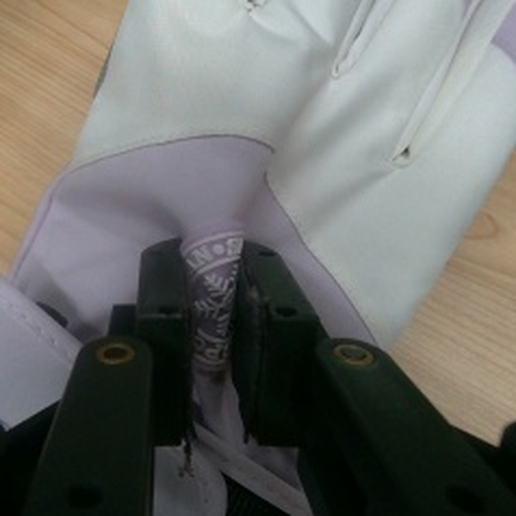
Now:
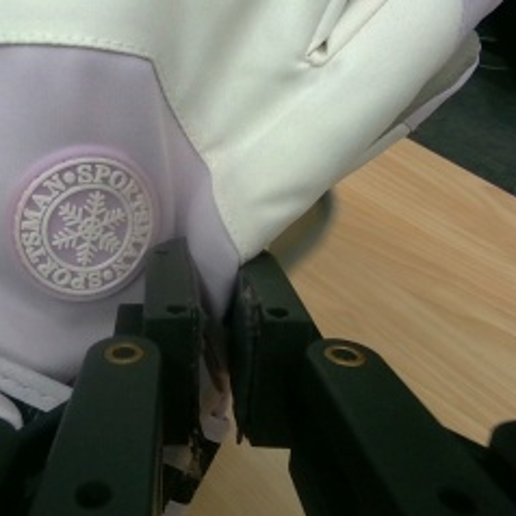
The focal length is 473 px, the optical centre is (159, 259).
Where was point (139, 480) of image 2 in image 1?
on the gripper
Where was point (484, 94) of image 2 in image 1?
out of view
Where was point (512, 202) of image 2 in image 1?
out of view
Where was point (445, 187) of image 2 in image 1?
out of view
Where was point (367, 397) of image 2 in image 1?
on the gripper
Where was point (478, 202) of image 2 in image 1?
out of view
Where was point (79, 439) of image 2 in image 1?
on the gripper
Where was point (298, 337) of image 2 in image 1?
on the gripper
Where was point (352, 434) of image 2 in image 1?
on the gripper
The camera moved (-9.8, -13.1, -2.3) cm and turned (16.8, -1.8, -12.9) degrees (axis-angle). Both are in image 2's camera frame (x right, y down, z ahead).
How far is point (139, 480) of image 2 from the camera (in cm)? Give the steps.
Same point in image 1: it moves with the camera, so can't triangulate
Depth: about 4.7 cm
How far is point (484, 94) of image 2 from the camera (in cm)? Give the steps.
Same point in image 1: out of view, so can't triangulate
Depth: about 145.7 cm
